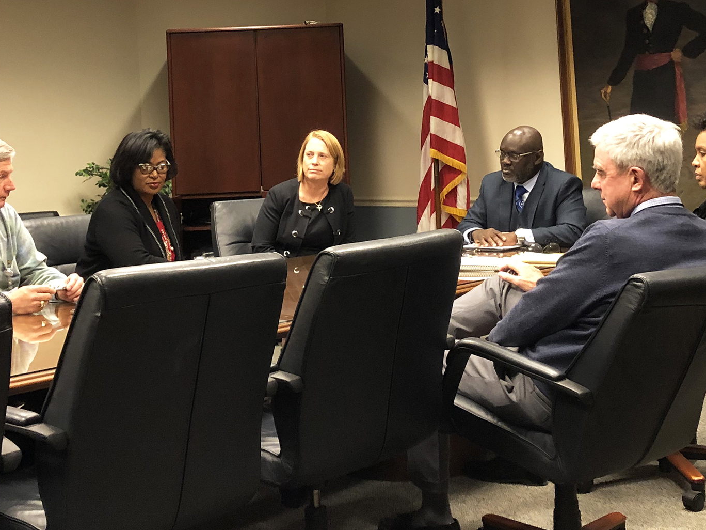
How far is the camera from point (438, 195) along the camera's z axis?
20.3ft

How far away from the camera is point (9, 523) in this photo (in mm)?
1877

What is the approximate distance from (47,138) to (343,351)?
182 inches

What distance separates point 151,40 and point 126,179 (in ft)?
10.8

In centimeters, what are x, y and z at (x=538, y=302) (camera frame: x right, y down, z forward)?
(47, 10, 240)

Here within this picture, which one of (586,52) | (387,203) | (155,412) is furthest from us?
(387,203)

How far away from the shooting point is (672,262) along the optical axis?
7.68 ft

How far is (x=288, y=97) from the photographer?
636cm

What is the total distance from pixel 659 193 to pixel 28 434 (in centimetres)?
170

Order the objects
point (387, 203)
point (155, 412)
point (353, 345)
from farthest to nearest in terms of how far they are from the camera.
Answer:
point (387, 203) → point (353, 345) → point (155, 412)

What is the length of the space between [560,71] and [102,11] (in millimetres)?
3195

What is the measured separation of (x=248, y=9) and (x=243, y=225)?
2.95 m

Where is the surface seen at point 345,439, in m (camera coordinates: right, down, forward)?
(-0.02, 0.43, 2.29)

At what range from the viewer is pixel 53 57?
245 inches

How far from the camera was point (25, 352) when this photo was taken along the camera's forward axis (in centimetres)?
221

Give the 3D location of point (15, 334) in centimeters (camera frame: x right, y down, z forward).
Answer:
(-89, 18, 242)

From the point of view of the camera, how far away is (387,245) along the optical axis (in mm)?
2204

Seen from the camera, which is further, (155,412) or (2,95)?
(2,95)

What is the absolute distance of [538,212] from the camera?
174 inches

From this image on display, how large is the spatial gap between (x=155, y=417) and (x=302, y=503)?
0.85 m

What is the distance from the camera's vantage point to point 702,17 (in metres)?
5.12

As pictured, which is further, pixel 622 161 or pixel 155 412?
pixel 622 161

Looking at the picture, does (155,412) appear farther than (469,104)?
No
